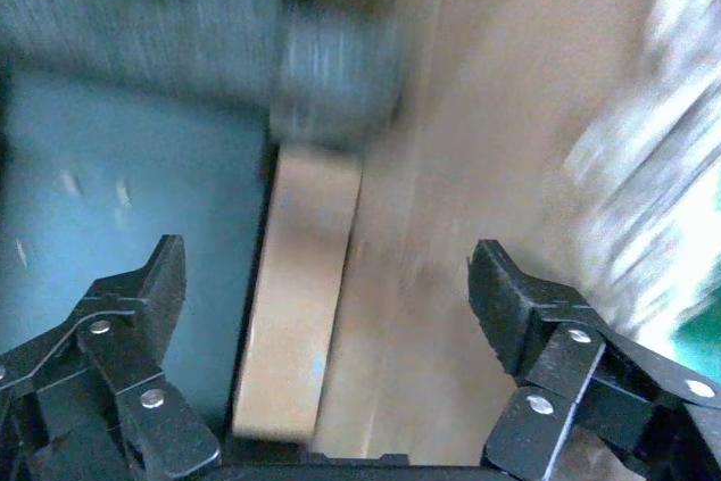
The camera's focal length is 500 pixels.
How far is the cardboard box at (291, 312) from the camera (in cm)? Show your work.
True span ≈ 18.8 cm
Edges: (269, 440), (320, 152)
Span in the image = √((320 - 269)² + (440 - 152)²) = 292 px
Distance from the camera = focal length × true span / span in the image = 500 × 18.8 / 292 = 32.2 cm
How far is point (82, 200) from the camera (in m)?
0.333
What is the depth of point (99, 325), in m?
0.105
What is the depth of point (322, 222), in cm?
31.0
